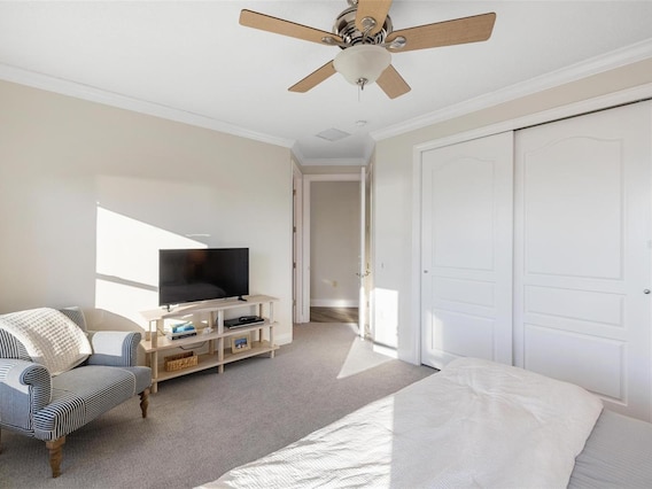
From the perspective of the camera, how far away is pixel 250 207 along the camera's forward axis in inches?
147

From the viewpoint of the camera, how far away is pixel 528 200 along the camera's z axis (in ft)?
8.63

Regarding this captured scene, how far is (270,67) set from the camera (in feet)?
7.59

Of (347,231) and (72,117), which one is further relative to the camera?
(347,231)

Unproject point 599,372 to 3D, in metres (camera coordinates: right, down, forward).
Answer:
(1.97, 0.92, 2.31)

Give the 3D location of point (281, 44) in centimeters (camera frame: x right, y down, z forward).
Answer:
(-29, -130, 205)

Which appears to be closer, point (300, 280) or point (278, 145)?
point (278, 145)

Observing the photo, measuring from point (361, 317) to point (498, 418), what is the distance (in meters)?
3.12

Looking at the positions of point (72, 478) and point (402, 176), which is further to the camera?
point (402, 176)

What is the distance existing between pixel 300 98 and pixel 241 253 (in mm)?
1660

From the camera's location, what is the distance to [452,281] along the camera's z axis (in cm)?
310

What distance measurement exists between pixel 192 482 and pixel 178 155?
2.76 metres

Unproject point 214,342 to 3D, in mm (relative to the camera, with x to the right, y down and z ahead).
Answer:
(-1187, 1040, 3336)

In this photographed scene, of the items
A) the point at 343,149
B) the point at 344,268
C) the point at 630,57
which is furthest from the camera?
the point at 344,268

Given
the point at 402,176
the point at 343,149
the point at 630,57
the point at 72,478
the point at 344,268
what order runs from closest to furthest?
the point at 72,478, the point at 630,57, the point at 402,176, the point at 343,149, the point at 344,268

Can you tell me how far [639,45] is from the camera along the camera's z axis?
2.06m

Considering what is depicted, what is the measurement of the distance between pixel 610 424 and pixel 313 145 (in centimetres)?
383

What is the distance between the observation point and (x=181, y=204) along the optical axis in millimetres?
3197

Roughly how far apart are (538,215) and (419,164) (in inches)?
47.9

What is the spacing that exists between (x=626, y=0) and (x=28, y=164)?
4.01 meters

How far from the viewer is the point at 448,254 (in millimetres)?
3130

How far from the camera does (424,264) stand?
10.9 feet

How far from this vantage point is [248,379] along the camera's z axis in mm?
2962
